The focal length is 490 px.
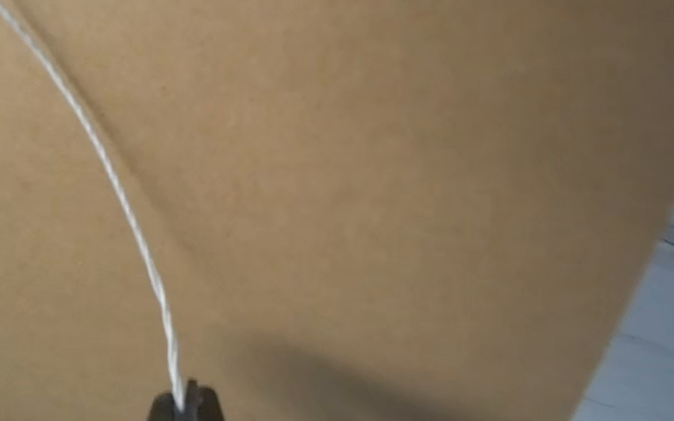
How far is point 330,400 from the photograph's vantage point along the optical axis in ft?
0.382

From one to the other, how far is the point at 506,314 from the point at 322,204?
0.032 meters

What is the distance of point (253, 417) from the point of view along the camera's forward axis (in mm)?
129

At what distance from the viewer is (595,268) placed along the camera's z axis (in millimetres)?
81

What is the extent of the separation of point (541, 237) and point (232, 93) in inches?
1.81

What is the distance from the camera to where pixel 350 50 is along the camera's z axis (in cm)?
6.4

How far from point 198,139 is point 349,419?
0.238 ft

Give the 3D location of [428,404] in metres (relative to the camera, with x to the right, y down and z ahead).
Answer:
(0.015, 0.034, 0.109)

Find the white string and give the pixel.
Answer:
(26, 38)

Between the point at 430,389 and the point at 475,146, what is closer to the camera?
the point at 475,146

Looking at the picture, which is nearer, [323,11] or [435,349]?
[323,11]

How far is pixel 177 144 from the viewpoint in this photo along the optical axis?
0.078m

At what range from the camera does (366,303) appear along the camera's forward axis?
3.68 inches

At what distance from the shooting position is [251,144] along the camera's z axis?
0.248 feet

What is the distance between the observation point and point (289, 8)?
62mm

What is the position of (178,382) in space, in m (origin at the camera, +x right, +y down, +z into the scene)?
(-0.031, 0.031, 0.093)

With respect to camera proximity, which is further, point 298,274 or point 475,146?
point 298,274

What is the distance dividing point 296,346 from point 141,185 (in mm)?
44
